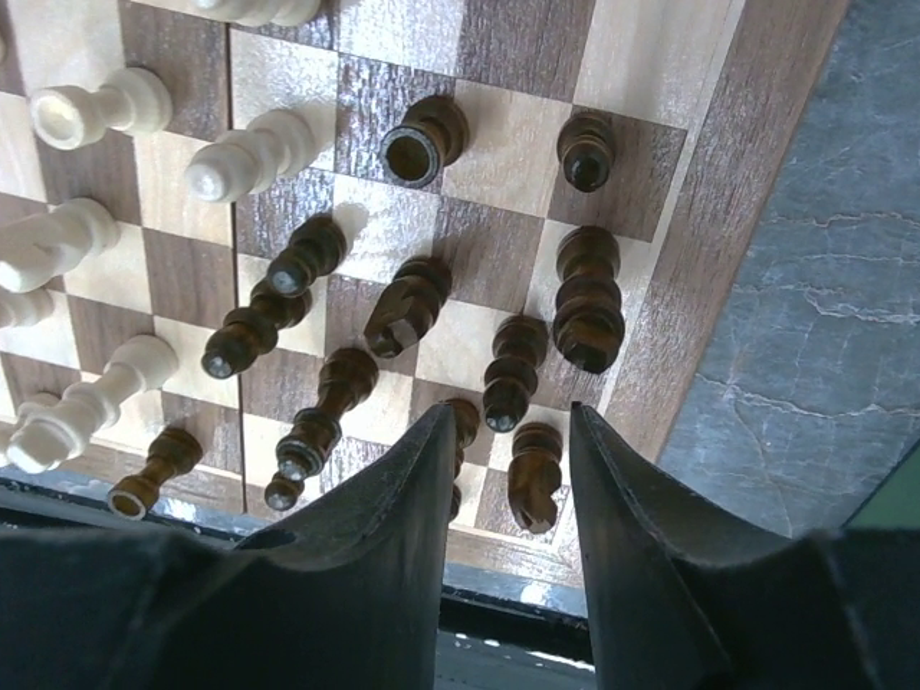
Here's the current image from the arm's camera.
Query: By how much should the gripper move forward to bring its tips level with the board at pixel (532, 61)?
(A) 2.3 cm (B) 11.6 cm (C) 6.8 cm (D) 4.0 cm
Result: C
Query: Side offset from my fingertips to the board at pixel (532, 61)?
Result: right 0.6 cm
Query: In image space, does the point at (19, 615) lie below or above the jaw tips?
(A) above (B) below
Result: B
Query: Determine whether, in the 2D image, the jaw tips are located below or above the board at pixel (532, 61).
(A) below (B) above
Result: A
